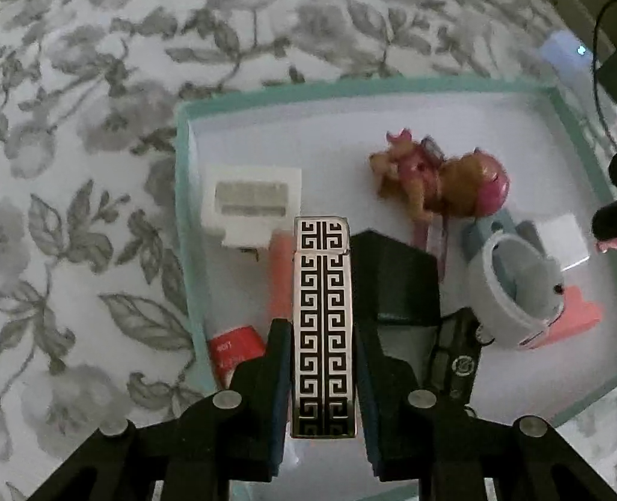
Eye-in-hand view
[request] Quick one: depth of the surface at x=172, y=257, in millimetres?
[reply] Approximately 203 mm
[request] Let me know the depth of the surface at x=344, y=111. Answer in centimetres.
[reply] Approximately 23.5 cm
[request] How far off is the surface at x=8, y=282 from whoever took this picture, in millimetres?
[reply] Approximately 186 mm
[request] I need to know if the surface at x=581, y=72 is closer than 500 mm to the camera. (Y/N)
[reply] Y
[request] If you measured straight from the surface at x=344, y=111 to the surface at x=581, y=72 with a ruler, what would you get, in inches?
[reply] Approximately 10.5 in
